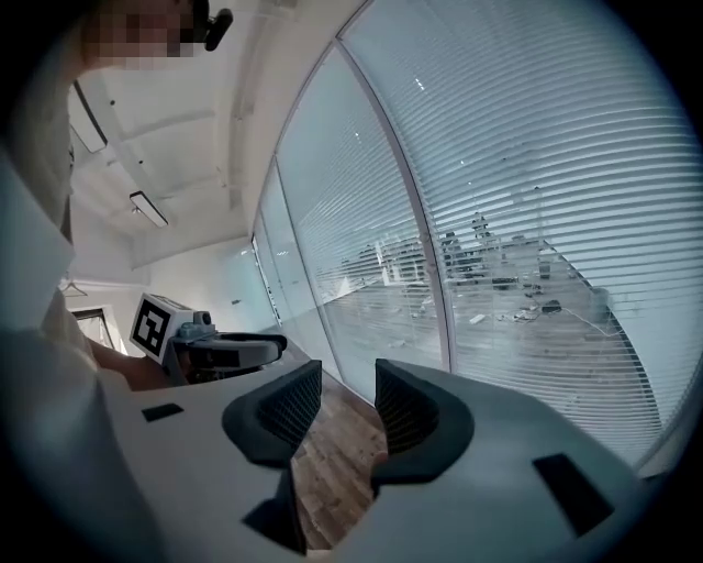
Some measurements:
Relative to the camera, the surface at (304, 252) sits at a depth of 134.2 cm.
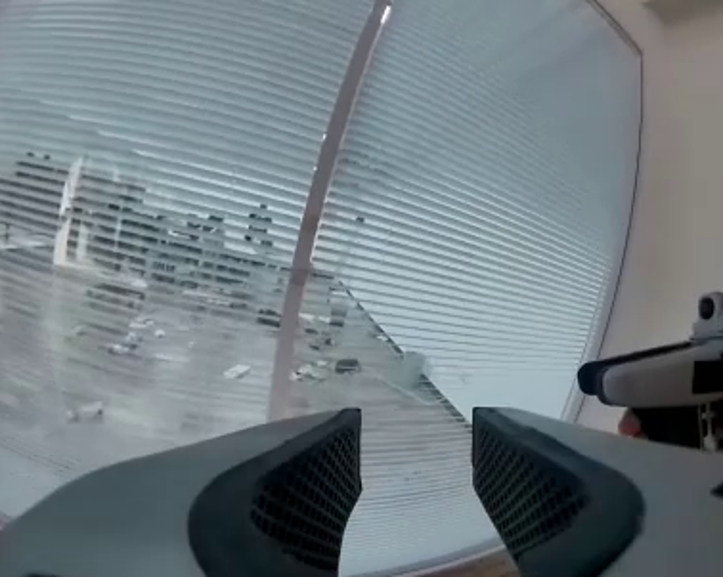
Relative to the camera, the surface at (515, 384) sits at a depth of 80.7 cm.
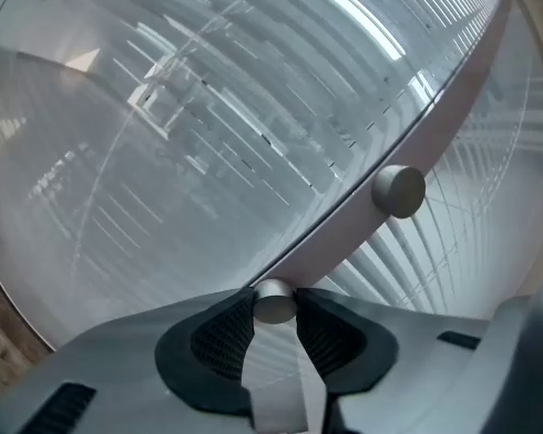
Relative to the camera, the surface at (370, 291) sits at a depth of 17.0 cm.
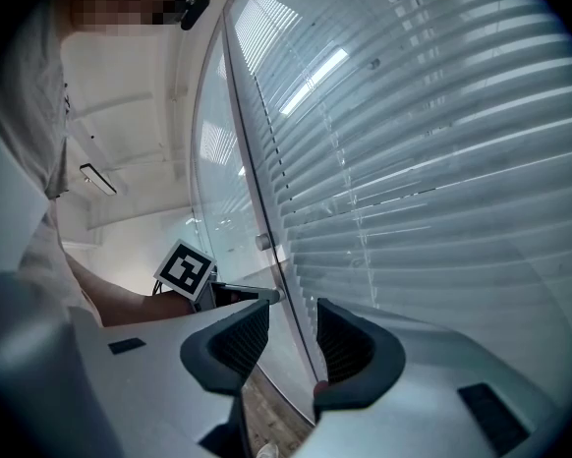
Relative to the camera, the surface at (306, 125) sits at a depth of 17.9 cm.
